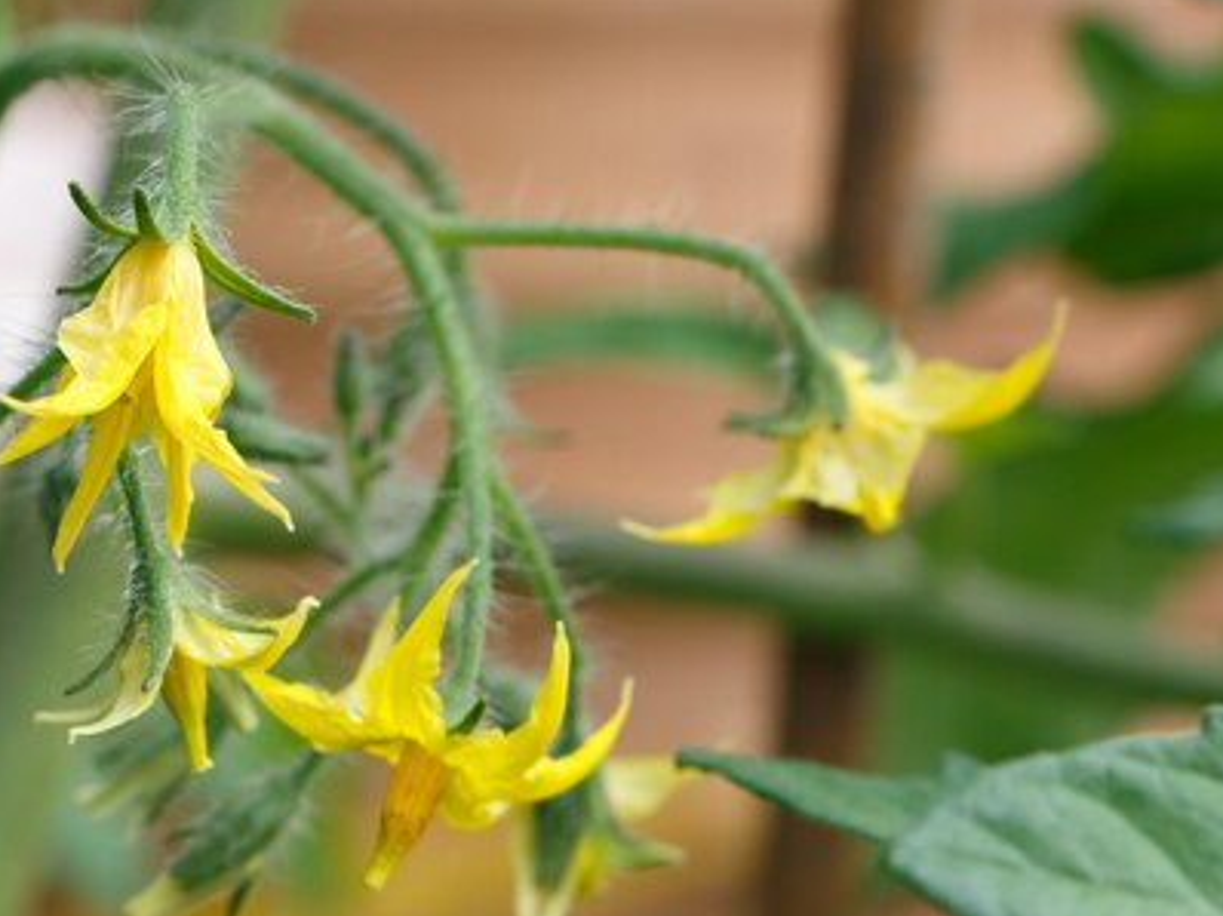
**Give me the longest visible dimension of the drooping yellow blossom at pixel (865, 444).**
It measures roughly 24 mm.

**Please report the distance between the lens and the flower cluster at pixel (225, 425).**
Roughly 229 mm from the viewpoint.

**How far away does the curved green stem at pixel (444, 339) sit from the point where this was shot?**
Depth: 225 mm.

